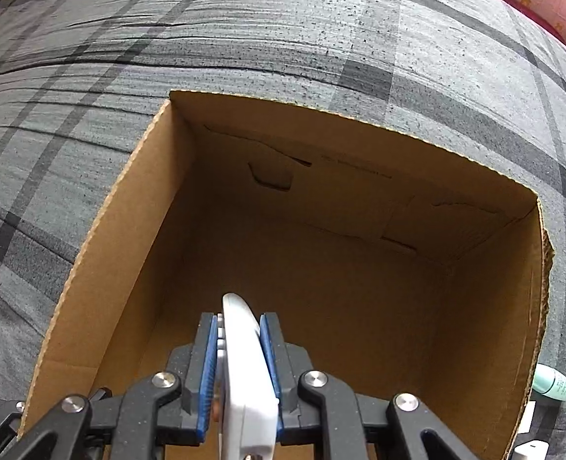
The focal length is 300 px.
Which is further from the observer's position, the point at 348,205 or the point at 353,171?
the point at 348,205

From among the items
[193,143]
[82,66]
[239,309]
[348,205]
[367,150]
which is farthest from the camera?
[82,66]

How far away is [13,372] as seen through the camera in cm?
17.4

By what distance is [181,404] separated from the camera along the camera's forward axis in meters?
0.07

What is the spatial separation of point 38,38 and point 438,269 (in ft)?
2.53

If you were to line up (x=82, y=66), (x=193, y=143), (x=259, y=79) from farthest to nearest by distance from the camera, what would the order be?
(x=82, y=66) > (x=259, y=79) > (x=193, y=143)

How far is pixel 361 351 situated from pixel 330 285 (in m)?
0.06

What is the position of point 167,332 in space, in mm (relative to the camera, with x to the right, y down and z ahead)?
(-85, 76, 203)

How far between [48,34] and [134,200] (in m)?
0.60

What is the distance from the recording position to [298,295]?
21.7cm

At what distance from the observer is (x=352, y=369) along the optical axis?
0.648 feet

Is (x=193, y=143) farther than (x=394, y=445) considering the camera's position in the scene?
Yes

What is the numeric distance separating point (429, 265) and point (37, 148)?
1.428 ft

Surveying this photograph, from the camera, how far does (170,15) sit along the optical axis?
36.3cm

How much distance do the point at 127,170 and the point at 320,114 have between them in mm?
97

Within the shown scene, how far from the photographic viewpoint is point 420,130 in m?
0.28

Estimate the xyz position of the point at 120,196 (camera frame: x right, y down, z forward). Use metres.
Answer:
(-0.077, -0.017, 0.130)

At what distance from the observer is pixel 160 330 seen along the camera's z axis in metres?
0.20

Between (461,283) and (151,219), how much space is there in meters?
0.22

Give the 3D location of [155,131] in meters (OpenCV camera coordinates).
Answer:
(-0.066, -0.053, 0.144)

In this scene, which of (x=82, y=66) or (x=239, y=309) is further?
(x=82, y=66)

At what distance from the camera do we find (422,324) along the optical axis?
20.9 cm

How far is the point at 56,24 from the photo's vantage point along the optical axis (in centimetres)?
38.8
